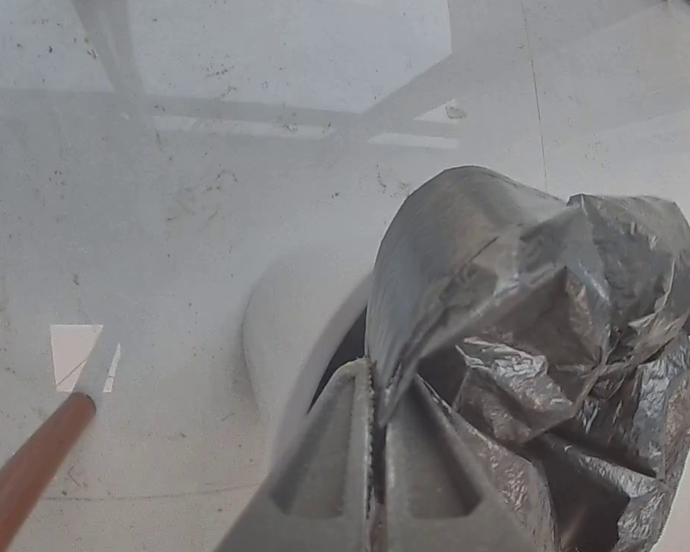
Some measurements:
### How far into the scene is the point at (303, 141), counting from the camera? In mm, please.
Approx. 393 millimeters.

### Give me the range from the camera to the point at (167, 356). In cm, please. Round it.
Approx. 35 centimeters.

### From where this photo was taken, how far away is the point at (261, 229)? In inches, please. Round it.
Approx. 15 inches.

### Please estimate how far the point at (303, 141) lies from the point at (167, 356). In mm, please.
Approx. 251 millimeters.

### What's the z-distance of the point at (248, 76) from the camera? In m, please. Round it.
Approx. 0.36 meters.

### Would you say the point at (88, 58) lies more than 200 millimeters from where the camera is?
Yes.

